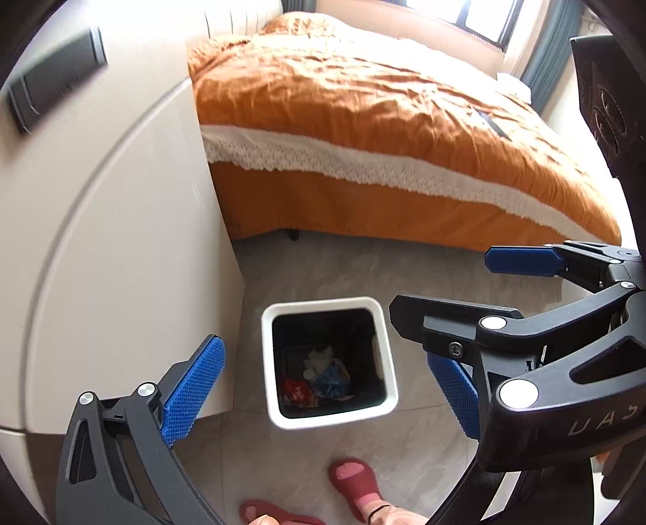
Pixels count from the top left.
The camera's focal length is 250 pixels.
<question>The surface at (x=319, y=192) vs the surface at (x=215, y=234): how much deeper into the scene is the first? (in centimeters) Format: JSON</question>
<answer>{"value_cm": 17.6}</answer>
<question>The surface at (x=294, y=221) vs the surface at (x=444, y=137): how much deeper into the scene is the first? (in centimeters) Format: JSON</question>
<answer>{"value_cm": 24.1}</answer>
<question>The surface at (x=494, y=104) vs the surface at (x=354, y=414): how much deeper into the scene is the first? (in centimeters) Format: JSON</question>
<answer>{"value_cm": 27.3}</answer>
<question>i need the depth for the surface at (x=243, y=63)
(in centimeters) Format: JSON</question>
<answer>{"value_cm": 42.9}</answer>
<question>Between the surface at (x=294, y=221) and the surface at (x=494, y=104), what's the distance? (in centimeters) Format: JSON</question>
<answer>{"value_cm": 89.1}</answer>
